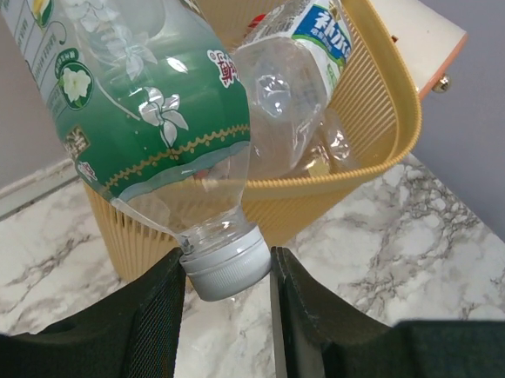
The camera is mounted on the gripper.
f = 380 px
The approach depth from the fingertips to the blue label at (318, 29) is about 16.5 centimetres.
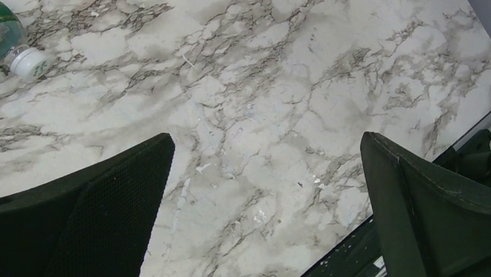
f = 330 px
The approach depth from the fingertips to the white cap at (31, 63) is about 14.6 centimetres.
